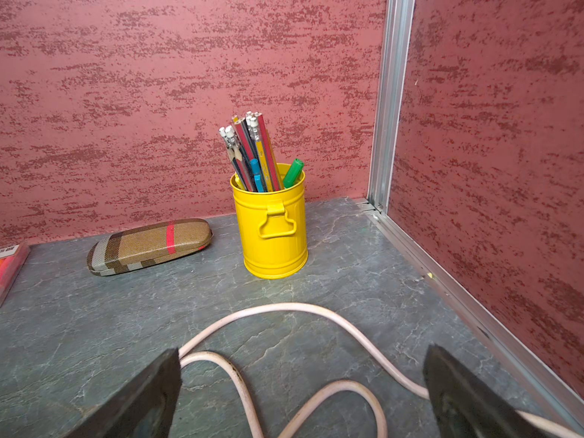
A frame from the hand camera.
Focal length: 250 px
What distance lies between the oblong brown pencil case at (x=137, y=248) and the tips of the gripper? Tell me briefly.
About 332 mm from the oblong brown pencil case at (x=137, y=248).

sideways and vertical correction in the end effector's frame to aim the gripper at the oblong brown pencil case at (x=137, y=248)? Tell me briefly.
You'd move 223 mm to the left and 98 mm down.

